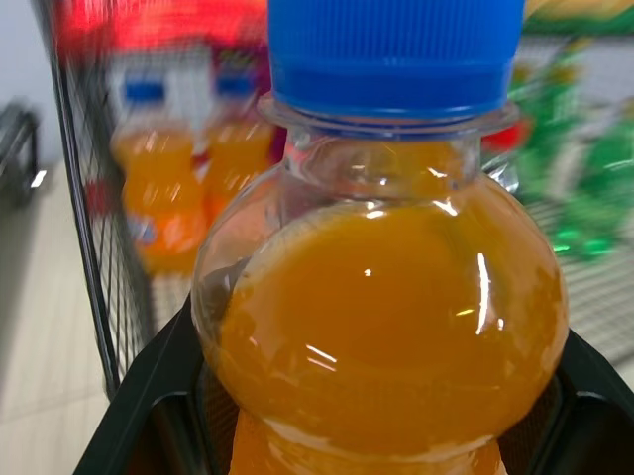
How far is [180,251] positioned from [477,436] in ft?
0.981

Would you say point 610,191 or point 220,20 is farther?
point 610,191

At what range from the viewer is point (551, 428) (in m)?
0.063

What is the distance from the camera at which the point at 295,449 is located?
0.212ft

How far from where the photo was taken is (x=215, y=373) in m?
0.064

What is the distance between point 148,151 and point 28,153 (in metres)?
0.279

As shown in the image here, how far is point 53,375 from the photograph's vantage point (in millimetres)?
269

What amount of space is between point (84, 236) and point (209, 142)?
18.0 centimetres

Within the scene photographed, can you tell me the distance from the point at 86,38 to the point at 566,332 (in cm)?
14.9

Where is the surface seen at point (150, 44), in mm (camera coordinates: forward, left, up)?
(121, 52, 61)

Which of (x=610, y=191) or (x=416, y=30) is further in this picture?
(x=610, y=191)

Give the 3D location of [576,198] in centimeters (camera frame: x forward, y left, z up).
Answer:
(35.8, -23.9, 3.8)

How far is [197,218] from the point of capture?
325 millimetres

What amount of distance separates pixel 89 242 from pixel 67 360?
18.6cm

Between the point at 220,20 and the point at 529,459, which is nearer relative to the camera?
the point at 529,459

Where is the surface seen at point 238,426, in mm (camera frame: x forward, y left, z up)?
(67, 14, -33)

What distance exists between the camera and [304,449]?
2.51 inches

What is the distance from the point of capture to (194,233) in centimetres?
32.6

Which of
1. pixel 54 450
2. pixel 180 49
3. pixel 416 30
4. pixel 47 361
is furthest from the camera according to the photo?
pixel 47 361

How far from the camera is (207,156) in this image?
0.312 metres

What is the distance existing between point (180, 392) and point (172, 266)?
0.290 m

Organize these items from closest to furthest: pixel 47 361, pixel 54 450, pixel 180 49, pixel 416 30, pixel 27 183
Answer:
pixel 416 30
pixel 180 49
pixel 54 450
pixel 47 361
pixel 27 183

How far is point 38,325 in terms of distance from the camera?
0.303 meters
